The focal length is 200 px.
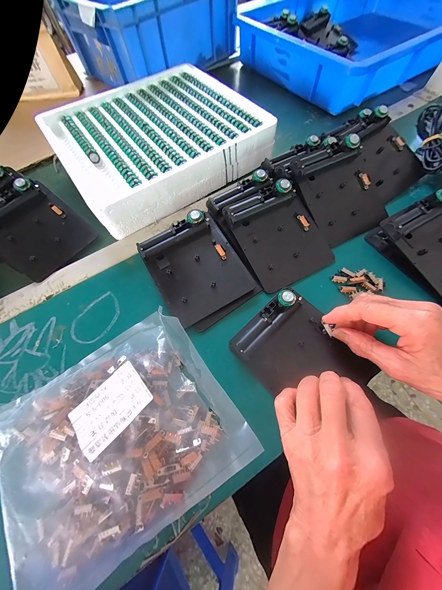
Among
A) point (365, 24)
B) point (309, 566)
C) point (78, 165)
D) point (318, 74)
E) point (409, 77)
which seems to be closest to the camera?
point (309, 566)

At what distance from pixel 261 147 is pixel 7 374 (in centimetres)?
47.7

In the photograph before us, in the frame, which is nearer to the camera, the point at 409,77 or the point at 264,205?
the point at 264,205

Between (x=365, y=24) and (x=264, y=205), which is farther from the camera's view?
(x=365, y=24)

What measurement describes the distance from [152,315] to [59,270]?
0.576 ft

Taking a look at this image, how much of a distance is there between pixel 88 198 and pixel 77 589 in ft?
1.250

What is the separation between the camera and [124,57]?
1.312 feet

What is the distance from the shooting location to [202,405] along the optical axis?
0.210 meters

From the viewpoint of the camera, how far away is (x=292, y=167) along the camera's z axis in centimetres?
27.9

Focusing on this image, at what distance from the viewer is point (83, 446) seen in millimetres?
170

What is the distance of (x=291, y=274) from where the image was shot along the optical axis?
0.875ft

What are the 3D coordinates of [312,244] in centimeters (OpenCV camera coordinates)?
(12.6, -6.9, 27.6)

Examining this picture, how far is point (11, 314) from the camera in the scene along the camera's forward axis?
10.45 inches

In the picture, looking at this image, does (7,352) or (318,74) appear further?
(318,74)

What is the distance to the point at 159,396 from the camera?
21.3cm

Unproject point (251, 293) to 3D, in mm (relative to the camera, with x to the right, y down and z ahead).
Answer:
(38, -2, 256)

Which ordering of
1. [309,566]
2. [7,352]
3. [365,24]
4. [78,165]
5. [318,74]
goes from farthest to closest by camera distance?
[365,24] → [318,74] → [78,165] → [7,352] → [309,566]

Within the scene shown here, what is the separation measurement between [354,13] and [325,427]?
43.88 inches

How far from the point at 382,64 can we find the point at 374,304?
0.488 meters

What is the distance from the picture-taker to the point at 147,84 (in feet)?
1.333

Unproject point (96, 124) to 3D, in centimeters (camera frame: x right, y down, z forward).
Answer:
(-21.9, -30.0, 35.4)

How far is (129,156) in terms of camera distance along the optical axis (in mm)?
313

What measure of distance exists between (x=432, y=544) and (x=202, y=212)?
388 millimetres
